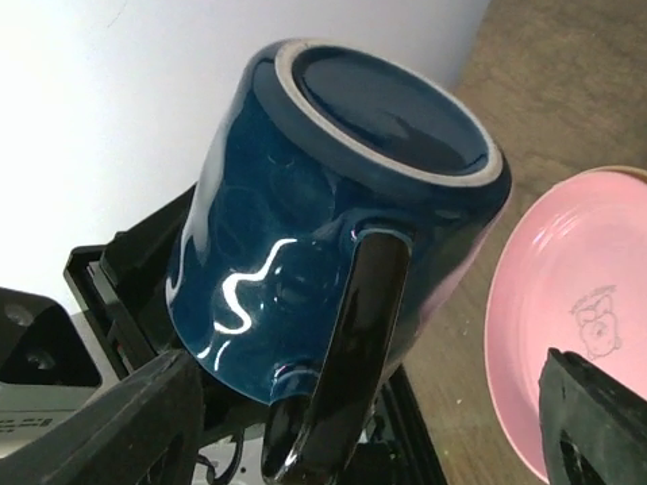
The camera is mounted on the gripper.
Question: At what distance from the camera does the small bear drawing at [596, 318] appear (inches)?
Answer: 14.3

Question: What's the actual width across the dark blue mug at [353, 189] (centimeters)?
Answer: 7.3

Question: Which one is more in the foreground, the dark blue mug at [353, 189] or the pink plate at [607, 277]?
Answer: dark blue mug

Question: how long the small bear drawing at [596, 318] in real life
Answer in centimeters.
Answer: 4.0

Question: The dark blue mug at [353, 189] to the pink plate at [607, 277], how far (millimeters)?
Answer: 299

